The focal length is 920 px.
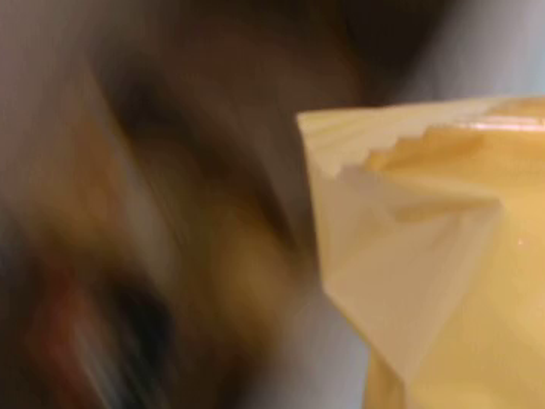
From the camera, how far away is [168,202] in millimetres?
460

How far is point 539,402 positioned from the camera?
90mm

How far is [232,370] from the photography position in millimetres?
428

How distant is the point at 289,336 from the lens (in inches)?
17.03

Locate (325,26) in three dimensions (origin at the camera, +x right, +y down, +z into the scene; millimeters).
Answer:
(28, -95, 506)

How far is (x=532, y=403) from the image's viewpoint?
90 mm

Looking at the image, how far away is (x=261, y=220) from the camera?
0.462 metres

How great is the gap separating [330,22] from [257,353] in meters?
0.187

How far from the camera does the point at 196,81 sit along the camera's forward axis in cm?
48.7

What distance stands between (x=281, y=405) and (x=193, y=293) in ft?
0.233

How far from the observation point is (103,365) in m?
0.434

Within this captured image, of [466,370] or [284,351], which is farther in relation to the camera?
[284,351]

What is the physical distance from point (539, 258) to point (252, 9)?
43.0 centimetres

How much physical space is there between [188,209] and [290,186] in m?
0.053

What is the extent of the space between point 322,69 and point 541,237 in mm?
412

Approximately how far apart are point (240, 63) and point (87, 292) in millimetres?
147

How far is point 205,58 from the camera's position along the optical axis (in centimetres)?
49.2

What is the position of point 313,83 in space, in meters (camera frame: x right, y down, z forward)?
(0.021, -0.063, 0.493)

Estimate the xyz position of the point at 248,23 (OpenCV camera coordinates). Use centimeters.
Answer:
(-1.3, -9.7, 50.3)
